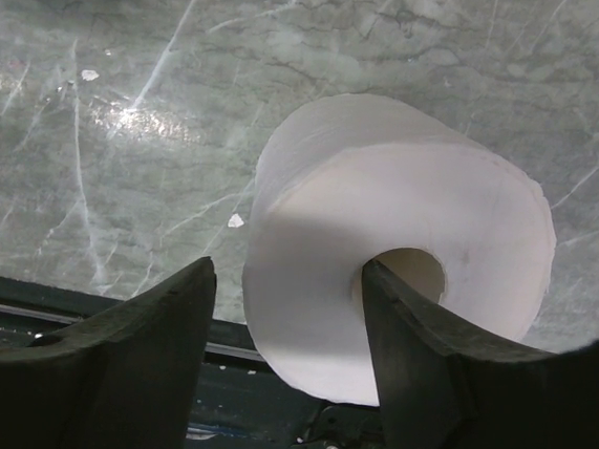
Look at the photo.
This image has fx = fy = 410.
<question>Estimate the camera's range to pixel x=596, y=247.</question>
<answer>approx. 26 cm</answer>
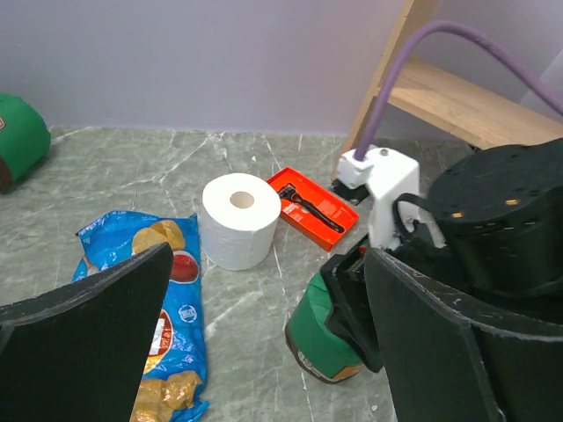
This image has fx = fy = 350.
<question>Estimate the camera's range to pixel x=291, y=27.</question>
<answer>approx. 62 cm</answer>
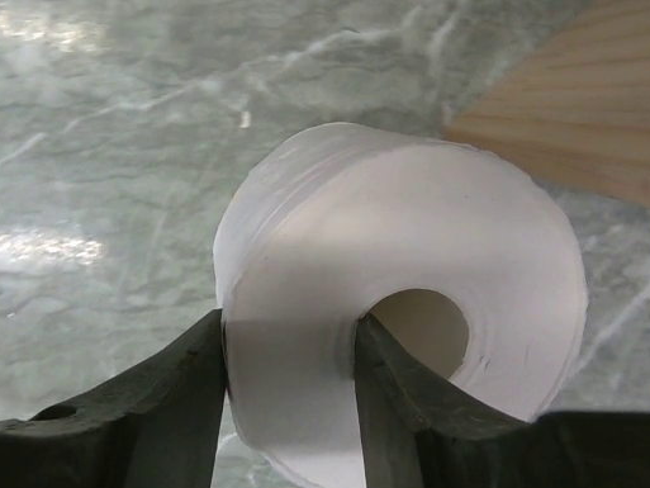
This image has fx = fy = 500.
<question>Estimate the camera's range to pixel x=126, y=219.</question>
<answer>approx. 22 cm</answer>
